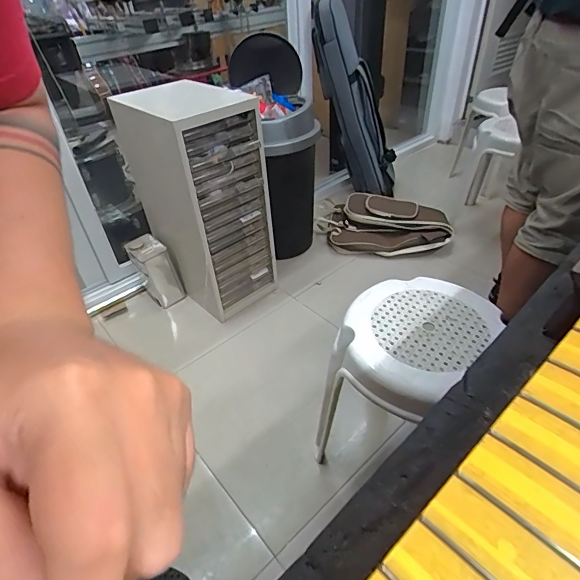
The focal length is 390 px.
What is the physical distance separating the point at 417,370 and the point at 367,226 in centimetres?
114.6

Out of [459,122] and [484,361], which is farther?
[459,122]

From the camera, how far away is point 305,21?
62.37 inches

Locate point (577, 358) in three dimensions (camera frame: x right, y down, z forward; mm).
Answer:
(135, 32, 183)

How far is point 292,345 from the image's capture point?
4.399ft

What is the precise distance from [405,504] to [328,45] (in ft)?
5.958

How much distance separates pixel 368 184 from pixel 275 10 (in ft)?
2.867

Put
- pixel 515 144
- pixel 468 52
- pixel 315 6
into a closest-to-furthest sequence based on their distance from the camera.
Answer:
pixel 515 144 < pixel 315 6 < pixel 468 52

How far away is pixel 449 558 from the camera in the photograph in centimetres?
12.6

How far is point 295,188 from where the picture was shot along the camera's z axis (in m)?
1.607

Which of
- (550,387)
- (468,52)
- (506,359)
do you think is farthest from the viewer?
(468,52)

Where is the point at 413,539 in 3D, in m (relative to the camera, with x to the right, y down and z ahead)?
(0.042, 0.085, 0.132)

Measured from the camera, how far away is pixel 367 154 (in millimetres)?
1832

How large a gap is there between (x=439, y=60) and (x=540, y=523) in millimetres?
2889

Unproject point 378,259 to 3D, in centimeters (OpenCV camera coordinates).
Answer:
(38.0, -12.9, 167.0)

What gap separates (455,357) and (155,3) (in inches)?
63.55

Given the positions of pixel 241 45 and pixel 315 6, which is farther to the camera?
pixel 315 6

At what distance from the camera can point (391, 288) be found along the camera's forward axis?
33.11 inches

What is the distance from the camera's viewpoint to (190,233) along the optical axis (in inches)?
49.21

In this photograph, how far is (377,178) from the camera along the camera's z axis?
187.1 cm

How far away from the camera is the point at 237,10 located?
1752 mm

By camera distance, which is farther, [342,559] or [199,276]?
[199,276]

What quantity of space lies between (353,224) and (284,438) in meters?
1.034
